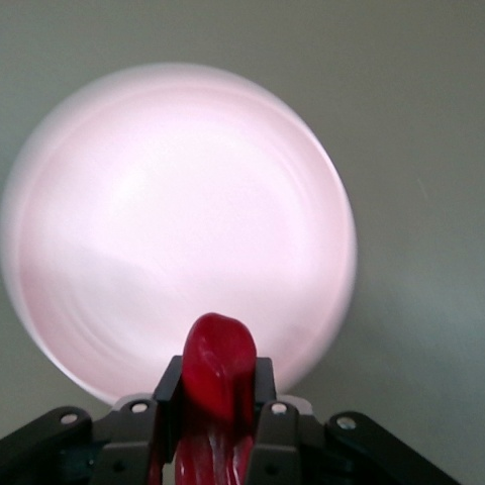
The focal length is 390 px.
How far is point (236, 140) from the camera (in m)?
0.239
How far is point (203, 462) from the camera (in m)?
0.134
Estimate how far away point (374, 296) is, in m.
0.250
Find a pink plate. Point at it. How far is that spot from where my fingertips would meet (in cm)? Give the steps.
Where the fingertips would meet: pixel (220, 394), depth ≈ 16.4 cm
Pink plate: pixel (173, 197), depth ≈ 23.9 cm
Ahead = object depth - fingertip depth = 23.9 - 16.4 = 7.5 cm
Right of the fingertips ≈ -3.3 cm
Down from the fingertips ≈ -9.2 cm
Distance = sqrt(ahead^2 + right^2 + down^2) = sqrt(7.5^2 + (-3.3)^2 + (-9.2)^2) = 12.3 cm
